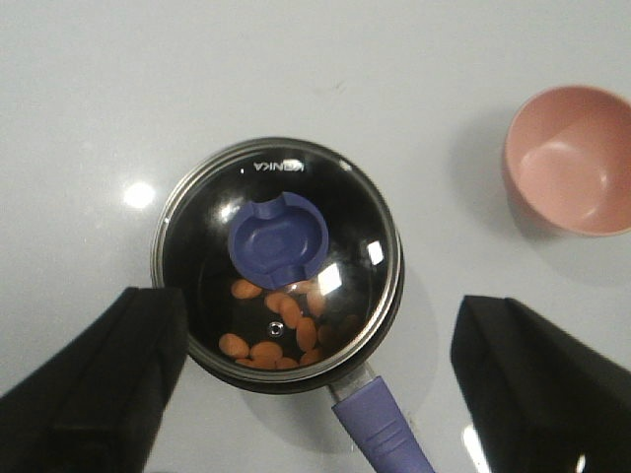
<question>How far is the surface at [398, 113] beyond the surface at [449, 380] as seen from the camera, in mm?</question>
<answer>Just about 78 mm.</answer>
<question>Can you tell how far the surface at [574, 240] is from the camera, in mm?</question>
<answer>Roughly 433 mm.</answer>
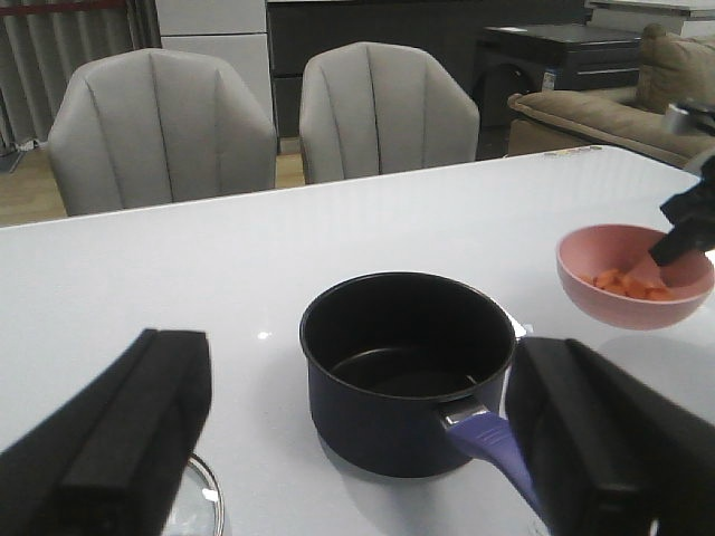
<question>Can you tell how far the surface at [323, 111] is from the camera, in mm?</question>
<answer>Roughly 1334 mm.</answer>
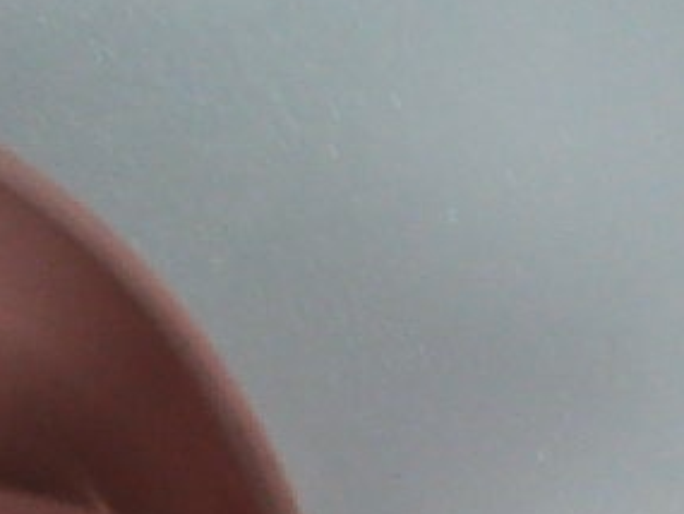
<question>Can you tell how far the surface at [438, 200] is from the camera, in mm?</question>
<answer>Roughly 242 mm.</answer>
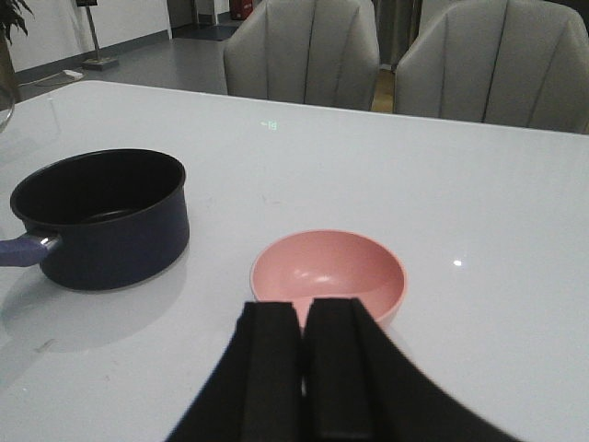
<question>Can you tell how far the surface at [585, 370] is from the camera, in mm?</question>
<answer>Roughly 371 mm.</answer>
